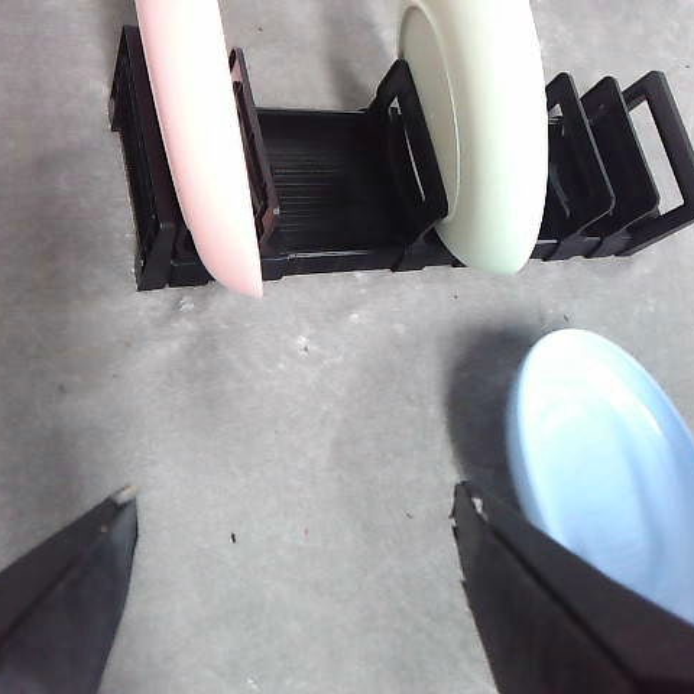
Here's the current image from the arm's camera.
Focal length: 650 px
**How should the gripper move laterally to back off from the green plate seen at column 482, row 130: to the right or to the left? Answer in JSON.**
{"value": "left"}

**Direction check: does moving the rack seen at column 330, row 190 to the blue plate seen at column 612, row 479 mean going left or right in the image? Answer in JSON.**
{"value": "right"}

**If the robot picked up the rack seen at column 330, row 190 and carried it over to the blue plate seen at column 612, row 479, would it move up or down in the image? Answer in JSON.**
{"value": "down"}

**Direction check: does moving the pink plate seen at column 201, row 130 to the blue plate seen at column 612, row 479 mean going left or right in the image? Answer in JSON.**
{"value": "right"}

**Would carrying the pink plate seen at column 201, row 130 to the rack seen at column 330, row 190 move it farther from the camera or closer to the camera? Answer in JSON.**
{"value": "farther"}

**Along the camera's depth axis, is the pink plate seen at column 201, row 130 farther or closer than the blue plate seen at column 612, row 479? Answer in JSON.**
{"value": "closer"}

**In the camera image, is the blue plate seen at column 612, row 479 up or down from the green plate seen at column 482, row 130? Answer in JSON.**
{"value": "down"}

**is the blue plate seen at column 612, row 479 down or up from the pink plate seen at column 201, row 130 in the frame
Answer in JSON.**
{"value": "down"}

